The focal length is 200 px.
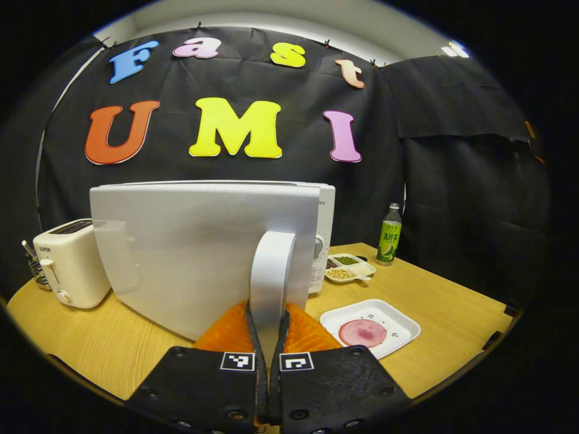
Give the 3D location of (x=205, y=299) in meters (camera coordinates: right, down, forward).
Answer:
(-0.074, 0.084, 0.147)

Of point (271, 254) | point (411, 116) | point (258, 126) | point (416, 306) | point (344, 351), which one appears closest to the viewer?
point (344, 351)

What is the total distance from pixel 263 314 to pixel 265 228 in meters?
0.067

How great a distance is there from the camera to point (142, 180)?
49.3 centimetres

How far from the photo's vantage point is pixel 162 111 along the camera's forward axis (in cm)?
47.9

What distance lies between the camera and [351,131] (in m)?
0.770

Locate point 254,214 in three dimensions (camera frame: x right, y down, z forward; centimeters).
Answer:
(-2.3, -0.2, 12.9)

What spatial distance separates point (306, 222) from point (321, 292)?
1.030 ft

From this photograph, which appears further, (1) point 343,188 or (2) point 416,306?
(1) point 343,188

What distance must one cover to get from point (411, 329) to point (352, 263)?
0.297 m

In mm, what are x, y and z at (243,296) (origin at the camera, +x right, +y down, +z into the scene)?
(-36, 74, 140)

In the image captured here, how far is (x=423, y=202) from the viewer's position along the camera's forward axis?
2.639 ft

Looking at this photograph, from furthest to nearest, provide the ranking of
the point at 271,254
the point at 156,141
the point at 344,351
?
the point at 156,141, the point at 271,254, the point at 344,351

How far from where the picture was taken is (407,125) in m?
0.793

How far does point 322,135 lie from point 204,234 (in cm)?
73.9

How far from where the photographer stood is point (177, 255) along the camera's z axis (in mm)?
140

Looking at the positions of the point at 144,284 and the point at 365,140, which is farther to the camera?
the point at 365,140

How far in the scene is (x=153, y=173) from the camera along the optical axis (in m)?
0.511

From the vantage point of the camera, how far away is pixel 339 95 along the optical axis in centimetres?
74.0

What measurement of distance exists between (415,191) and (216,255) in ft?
3.318

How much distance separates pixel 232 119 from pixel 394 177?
0.807 meters

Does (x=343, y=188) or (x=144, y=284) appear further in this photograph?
(x=343, y=188)

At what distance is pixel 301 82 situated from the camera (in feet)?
2.211
